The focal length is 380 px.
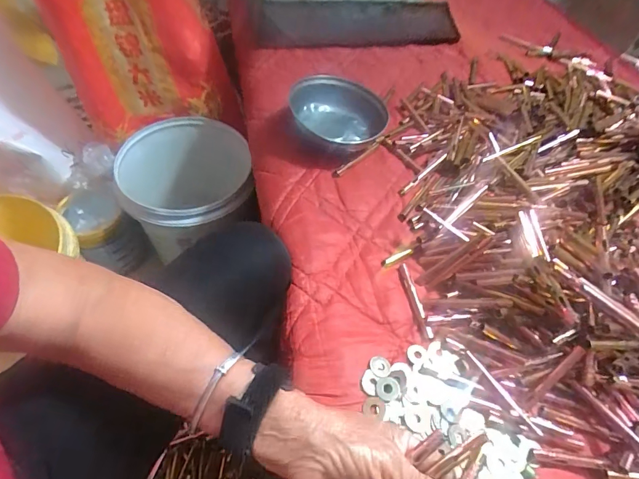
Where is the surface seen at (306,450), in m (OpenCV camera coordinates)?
(-0.009, 0.145, 0.262)

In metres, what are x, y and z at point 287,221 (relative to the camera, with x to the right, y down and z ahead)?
(-0.039, -0.023, 0.476)

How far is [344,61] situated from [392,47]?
3.89 inches

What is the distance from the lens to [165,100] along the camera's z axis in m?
0.844

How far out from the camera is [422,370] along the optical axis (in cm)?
37.5

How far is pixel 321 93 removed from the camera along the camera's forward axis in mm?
569

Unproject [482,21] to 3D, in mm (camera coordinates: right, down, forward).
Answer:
(312, -417, 733)

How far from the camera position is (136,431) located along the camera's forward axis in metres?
0.406

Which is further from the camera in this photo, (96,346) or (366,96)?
(366,96)

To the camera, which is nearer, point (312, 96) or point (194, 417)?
point (194, 417)

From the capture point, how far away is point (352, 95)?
1.897 ft

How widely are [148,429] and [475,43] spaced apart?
0.827 meters

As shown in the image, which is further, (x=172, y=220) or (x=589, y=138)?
(x=172, y=220)

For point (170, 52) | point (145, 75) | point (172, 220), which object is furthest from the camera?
point (170, 52)

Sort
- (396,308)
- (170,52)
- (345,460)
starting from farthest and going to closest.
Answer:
1. (170,52)
2. (396,308)
3. (345,460)

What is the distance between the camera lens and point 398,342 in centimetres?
39.7

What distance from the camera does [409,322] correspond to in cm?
40.8

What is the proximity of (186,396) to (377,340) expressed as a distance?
0.627ft

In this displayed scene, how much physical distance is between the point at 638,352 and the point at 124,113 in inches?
37.49

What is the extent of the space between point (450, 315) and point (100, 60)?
0.819 m

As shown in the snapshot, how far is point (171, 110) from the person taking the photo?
2.816 feet

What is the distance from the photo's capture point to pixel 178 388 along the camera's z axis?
28.5 centimetres

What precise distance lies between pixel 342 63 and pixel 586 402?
597 mm
